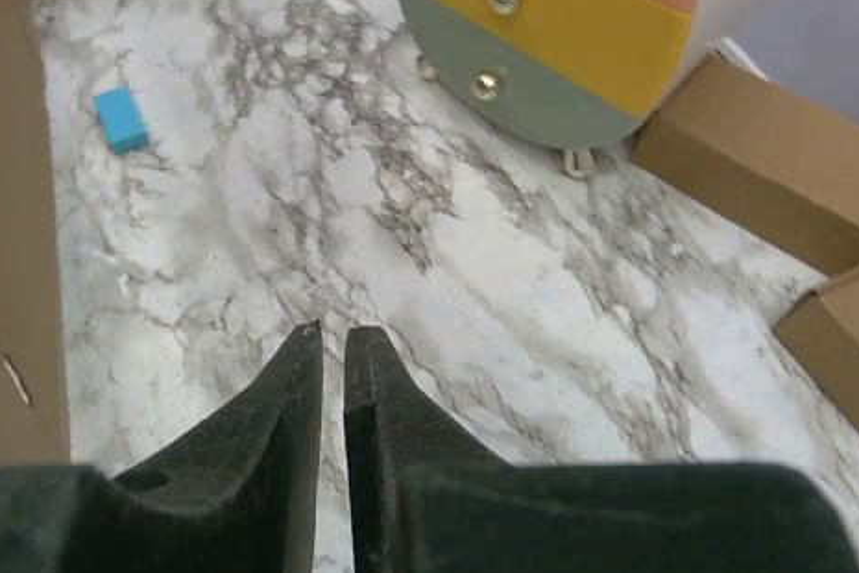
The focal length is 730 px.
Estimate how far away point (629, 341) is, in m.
0.485
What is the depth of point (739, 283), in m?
0.512
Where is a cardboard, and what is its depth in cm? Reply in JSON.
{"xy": [815, 183], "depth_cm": 49.8}
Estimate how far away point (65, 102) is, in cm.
60.2
